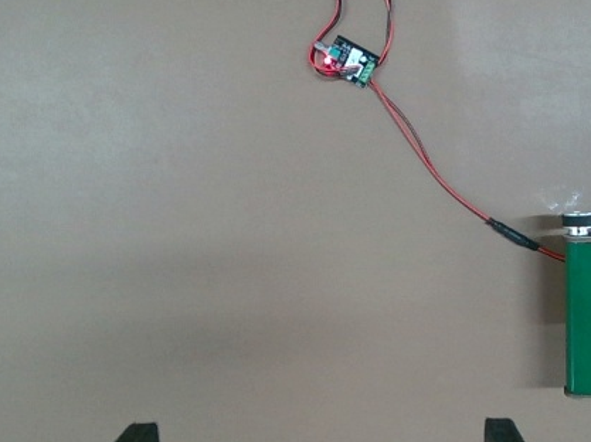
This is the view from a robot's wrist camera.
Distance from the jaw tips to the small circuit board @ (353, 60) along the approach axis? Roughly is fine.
Approx. 0.41 metres.

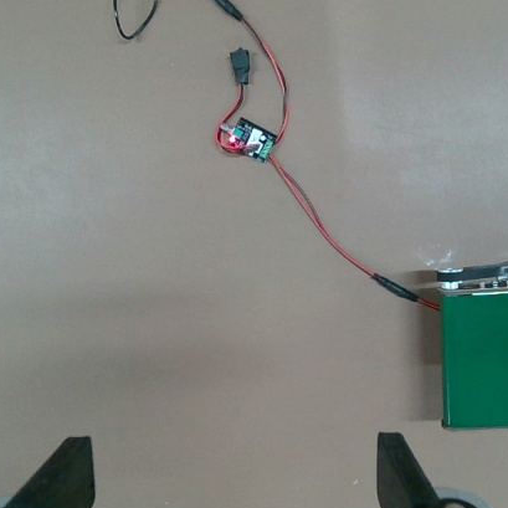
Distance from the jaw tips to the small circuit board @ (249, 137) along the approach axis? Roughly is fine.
Approx. 0.41 metres.

